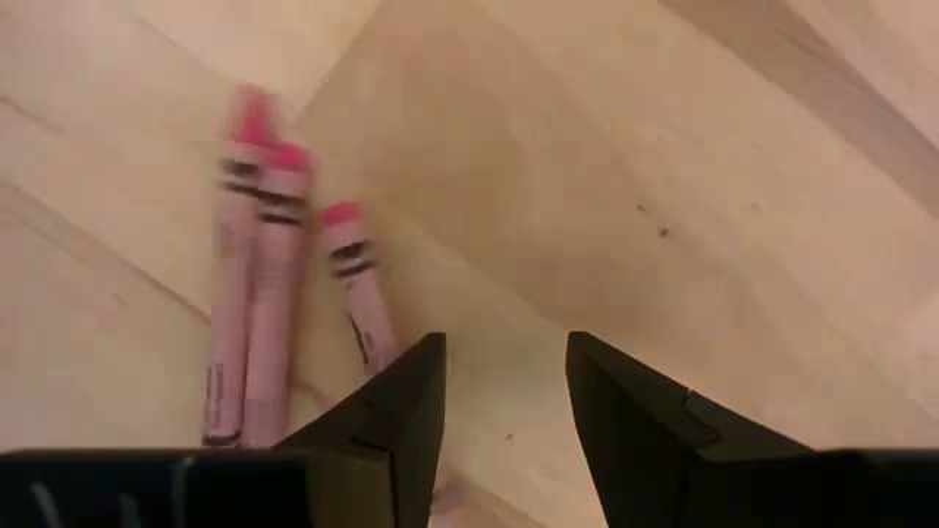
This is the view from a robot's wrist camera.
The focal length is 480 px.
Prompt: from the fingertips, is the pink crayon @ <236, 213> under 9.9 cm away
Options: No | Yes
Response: Yes

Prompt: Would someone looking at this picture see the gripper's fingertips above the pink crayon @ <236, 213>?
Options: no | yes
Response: no

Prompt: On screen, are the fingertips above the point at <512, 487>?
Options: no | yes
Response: yes

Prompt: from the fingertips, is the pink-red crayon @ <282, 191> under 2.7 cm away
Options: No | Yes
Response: No

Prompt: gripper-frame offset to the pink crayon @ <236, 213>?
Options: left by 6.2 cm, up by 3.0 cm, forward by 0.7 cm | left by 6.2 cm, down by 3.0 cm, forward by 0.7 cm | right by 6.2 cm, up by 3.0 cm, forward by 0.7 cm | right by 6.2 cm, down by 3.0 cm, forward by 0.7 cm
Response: left by 6.2 cm, up by 3.0 cm, forward by 0.7 cm

